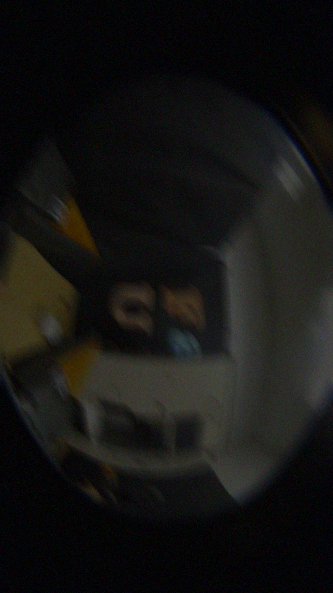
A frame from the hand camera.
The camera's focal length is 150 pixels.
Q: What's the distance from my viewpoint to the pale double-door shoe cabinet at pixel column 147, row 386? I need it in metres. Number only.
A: 0.503
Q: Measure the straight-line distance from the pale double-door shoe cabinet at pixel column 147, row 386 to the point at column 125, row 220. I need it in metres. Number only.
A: 0.877
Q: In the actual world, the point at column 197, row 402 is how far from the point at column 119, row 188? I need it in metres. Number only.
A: 1.040
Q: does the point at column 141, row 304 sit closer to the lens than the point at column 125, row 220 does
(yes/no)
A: no
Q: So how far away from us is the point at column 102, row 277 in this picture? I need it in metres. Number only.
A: 1.154
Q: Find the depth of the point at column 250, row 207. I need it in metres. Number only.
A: 0.615
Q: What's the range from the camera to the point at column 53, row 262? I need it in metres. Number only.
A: 0.966
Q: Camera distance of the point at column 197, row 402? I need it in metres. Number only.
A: 0.495
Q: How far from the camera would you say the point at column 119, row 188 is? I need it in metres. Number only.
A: 0.540
